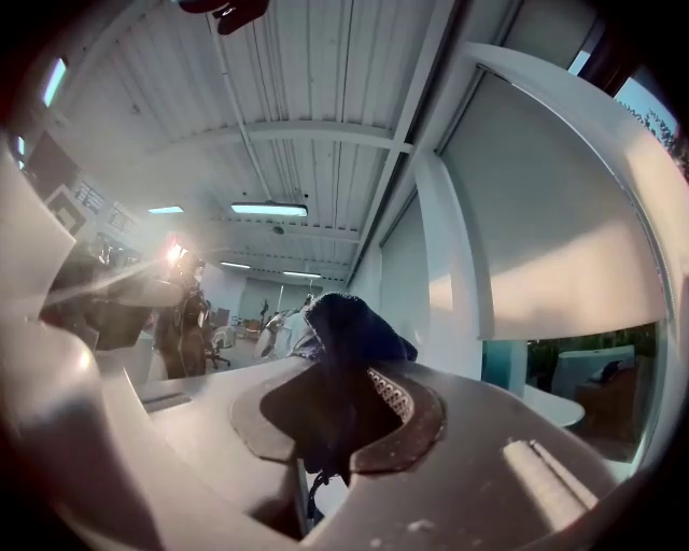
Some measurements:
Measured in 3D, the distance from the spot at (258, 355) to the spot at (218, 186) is 2.70 m.
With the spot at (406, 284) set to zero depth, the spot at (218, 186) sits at 0.42 m.
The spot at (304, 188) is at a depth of 2.21 m.
